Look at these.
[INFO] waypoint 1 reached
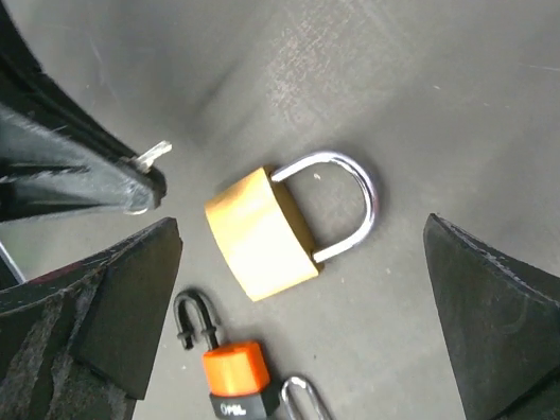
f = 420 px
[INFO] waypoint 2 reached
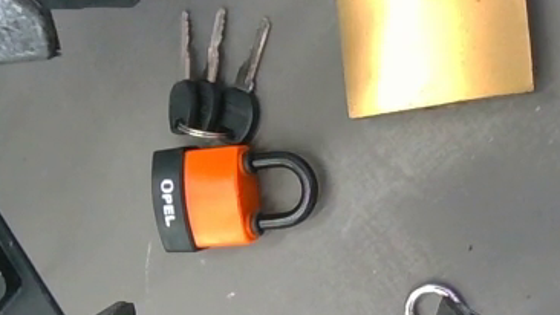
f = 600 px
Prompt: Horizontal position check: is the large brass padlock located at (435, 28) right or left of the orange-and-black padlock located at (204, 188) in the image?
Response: right

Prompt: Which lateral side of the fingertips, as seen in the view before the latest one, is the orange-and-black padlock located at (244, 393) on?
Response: left

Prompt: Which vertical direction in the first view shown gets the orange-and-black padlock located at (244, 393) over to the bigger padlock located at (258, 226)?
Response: up

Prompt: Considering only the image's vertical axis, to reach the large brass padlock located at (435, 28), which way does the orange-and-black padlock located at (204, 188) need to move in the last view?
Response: up

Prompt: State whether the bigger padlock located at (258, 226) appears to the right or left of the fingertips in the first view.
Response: left

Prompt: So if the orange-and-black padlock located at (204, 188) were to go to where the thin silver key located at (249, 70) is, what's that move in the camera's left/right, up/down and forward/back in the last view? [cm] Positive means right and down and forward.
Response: (1.8, -5.1, 0.5)

